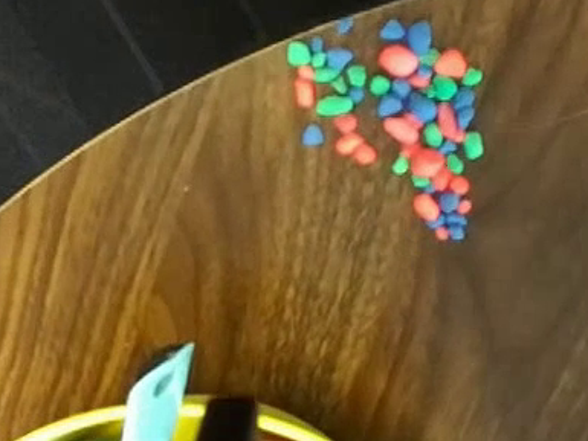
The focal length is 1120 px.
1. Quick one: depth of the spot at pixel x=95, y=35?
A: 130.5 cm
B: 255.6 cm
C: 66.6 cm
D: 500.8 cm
A
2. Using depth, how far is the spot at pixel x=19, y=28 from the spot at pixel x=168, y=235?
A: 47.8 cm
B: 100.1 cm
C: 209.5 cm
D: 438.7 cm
B
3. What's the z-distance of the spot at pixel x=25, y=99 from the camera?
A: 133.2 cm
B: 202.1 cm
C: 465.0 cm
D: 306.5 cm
A
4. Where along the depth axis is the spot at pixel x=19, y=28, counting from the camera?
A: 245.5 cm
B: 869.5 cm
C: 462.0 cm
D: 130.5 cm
D
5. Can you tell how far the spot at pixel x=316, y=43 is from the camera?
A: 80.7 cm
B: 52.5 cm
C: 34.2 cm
C
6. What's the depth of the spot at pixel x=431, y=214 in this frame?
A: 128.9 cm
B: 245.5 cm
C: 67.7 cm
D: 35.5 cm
D
